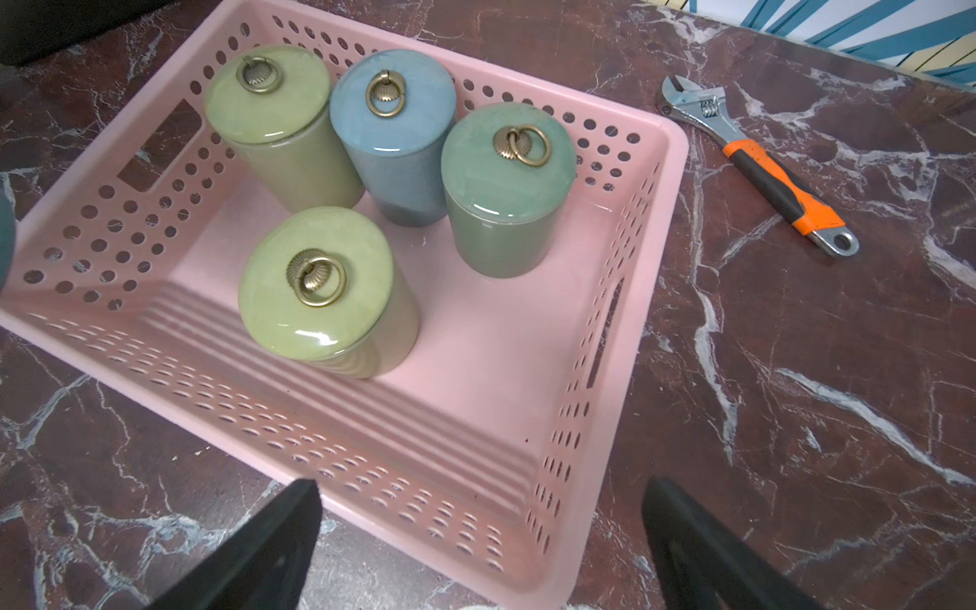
Tool tip moves 50 cm along its heading. Still short of the orange-handled wrench seen at x=765, y=169 afterwards? (Y/N)
Answer: N
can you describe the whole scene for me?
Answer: a pink plastic basket with holes in its sides sits on a dark reddish-brown marbled surface. inside are four glossy lidded canisters in greens and blue, each with a metal ring on top. an adjustable wrench with an orange and black handle lies to the right of the basket, and two blurry dark gripper fingers show at the bottom.
If I wanted my jaws lined up with the orange-handled wrench seen at x=765, y=169, how far would I slide sideways (centimetres)? Number only. Positive means right.
Answer: 23.5
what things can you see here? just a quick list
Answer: pink basket, four lidded canisters, adjustable wrench
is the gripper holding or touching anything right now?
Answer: nothing, the fingers look open and empty
